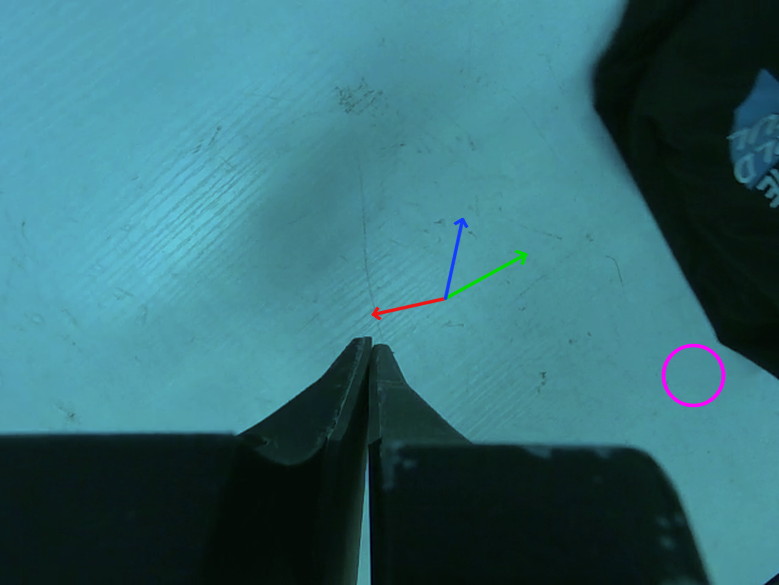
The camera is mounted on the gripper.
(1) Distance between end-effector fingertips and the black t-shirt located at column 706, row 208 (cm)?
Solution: 18.8 centimeters
